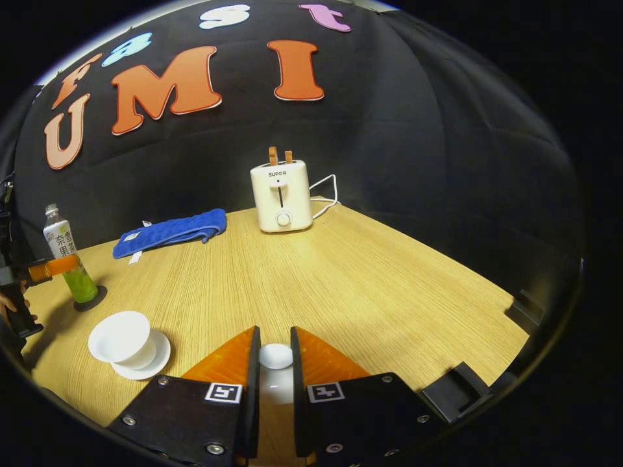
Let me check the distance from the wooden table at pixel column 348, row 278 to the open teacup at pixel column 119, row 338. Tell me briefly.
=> Somewhere around 30.2 cm.
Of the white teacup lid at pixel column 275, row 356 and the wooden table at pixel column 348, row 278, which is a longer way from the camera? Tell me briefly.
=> The wooden table is further.
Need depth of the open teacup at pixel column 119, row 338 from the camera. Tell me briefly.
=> Around 10.4 cm.
